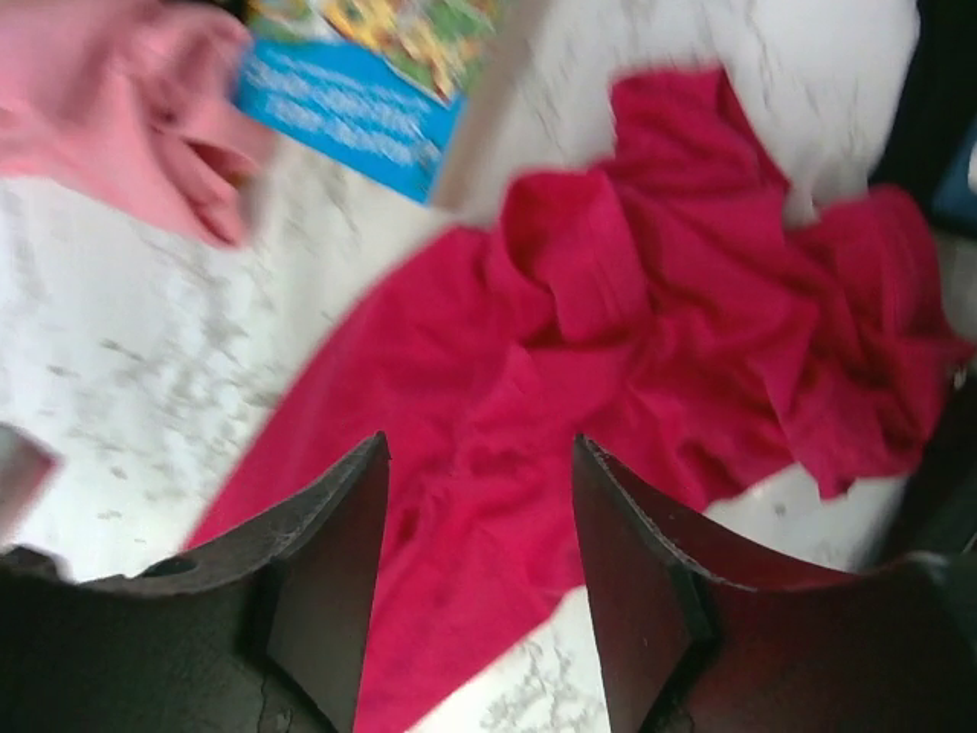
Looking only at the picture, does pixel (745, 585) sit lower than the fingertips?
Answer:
Yes.
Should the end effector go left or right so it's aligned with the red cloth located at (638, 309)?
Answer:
Right.
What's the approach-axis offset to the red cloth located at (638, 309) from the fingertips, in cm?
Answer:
9.2 cm.
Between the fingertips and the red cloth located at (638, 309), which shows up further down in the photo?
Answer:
The fingertips.
